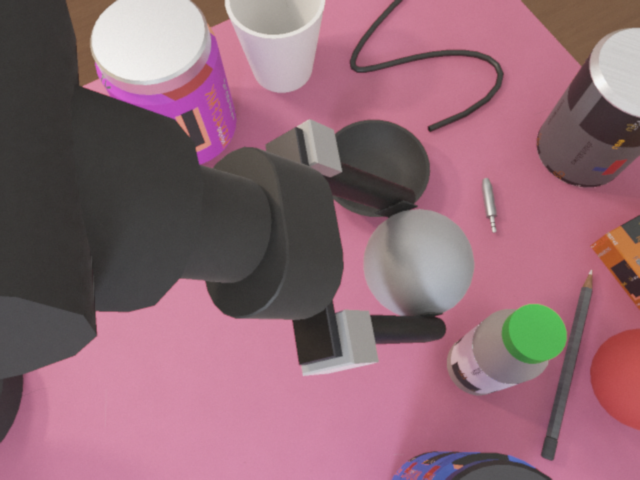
Operator: Is the jar at (x=167, y=67) farther from the camera than the bottle at (x=506, y=349), or is it the other way around?
Robot: the jar
Operator: What's the camera depth reading for the ball at (x=418, y=263)? I need it in cm.
Robot: about 30.6 cm
Operator: What is the distance between the camera and the can at (x=596, y=116)? I need it in cm.
Robot: about 38.1 cm
Operator: Between point (x=126, y=269) and point (x=305, y=145), which is further from where the shot was taken?
Robot: point (x=305, y=145)
Operator: depth from camera for point (x=239, y=7)
I need it in cm.
Robot: about 44.8 cm
Operator: How far off is the ball at (x=418, y=263) from the can at (x=596, y=116)? I need it in cm.
Robot: about 18.4 cm
